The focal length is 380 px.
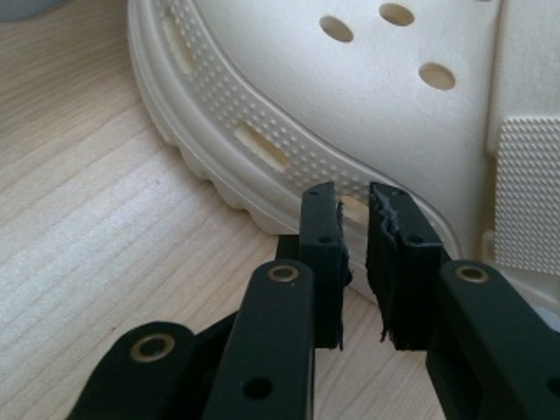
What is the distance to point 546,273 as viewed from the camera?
0.306 feet

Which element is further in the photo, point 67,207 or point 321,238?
point 67,207

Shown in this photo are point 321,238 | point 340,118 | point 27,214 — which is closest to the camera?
point 321,238

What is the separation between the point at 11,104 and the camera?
0.432 feet

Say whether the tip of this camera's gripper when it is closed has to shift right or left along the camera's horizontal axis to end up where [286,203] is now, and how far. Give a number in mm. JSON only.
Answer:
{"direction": "left", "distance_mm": 18}

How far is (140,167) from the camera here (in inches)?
5.38

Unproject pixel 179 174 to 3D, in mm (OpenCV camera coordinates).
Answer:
(-36, -13, 140)

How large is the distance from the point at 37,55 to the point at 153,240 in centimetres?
7.6

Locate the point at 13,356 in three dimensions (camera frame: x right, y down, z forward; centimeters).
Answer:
(-7.5, 4.1, 11.4)

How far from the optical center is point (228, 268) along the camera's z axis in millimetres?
135

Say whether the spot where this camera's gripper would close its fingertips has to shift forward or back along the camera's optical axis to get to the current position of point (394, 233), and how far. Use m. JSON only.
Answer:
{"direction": "back", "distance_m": 0.029}

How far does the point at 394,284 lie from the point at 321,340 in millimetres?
20

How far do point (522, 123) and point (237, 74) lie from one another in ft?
0.253

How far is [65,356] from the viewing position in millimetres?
117

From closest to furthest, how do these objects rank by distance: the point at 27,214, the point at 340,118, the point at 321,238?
the point at 321,238 < the point at 340,118 < the point at 27,214

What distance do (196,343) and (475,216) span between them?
0.076 meters

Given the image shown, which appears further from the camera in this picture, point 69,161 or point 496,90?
point 69,161

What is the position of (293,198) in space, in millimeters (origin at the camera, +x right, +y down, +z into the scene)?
(4, -3, 110)

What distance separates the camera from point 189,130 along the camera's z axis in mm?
128

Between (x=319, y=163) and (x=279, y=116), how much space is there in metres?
0.022

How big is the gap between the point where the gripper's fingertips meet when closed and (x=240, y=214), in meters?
0.046

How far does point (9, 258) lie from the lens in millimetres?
120

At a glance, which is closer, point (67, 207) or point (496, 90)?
point (496, 90)

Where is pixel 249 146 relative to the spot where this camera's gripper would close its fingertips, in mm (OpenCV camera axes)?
(-29, -21, 7)

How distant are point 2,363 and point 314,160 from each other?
0.103 metres

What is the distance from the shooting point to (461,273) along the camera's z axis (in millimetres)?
69

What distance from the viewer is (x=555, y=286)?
0.094 metres
